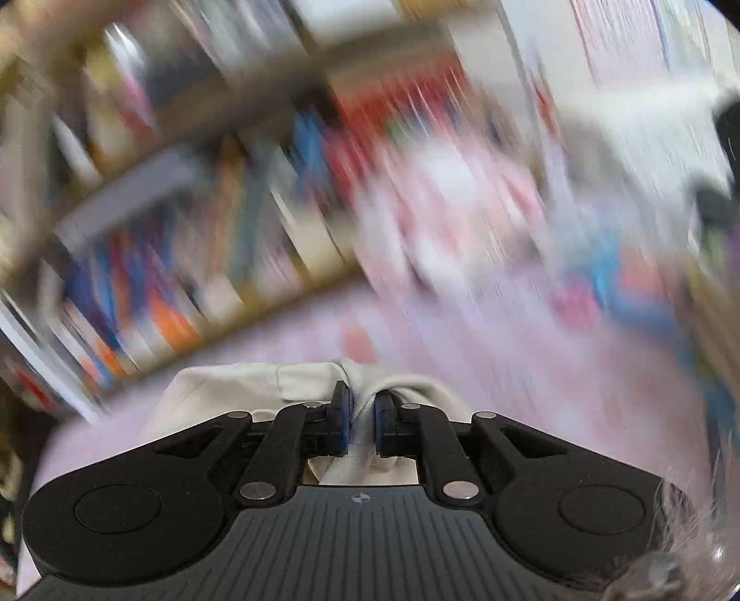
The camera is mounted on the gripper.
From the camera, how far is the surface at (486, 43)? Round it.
Roughly 36 centimeters
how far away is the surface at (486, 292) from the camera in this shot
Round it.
Roughly 39 centimeters
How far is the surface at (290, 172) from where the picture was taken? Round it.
Roughly 46 centimeters
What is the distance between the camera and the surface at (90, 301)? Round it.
Roughly 48 centimeters
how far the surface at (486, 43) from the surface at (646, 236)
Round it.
Roughly 34 centimeters
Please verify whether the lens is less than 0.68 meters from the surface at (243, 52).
Yep
